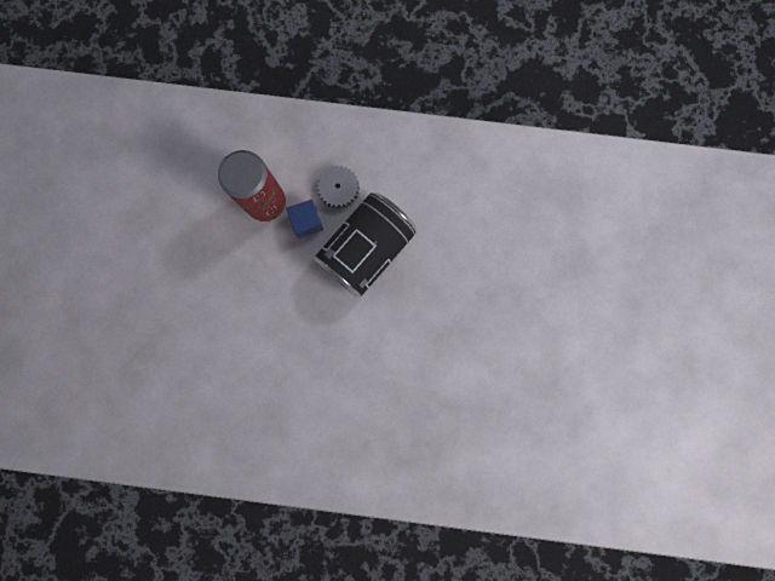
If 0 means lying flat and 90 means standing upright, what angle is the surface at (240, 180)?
Roughly 0°.
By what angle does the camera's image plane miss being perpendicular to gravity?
Roughly 5°.
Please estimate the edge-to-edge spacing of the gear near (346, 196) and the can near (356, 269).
Roughly 19 millimetres.
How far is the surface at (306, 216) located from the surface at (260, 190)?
Roughly 101 millimetres.
